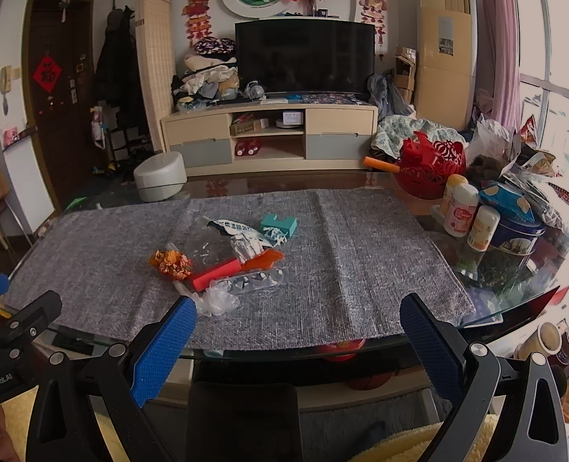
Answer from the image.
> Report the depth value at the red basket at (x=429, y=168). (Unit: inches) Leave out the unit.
19.2
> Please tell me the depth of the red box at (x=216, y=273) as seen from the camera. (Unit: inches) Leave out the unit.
14.3
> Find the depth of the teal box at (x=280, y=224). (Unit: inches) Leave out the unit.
18.1
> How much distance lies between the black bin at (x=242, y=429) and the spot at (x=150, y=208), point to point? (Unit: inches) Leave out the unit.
21.3
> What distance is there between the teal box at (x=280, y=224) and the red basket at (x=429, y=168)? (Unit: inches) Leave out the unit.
14.2
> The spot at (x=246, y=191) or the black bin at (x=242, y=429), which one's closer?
black bin at (x=242, y=429)
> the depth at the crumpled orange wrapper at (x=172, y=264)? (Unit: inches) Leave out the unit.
13.8
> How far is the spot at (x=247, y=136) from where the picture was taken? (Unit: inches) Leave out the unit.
63.6
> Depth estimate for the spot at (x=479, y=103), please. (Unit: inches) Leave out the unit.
51.5
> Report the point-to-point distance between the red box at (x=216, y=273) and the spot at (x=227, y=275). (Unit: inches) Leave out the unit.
0.7
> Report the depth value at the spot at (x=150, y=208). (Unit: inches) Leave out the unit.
22.8
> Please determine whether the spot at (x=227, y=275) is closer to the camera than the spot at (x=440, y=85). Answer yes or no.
Yes.
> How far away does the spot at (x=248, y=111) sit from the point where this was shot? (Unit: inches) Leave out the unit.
62.8
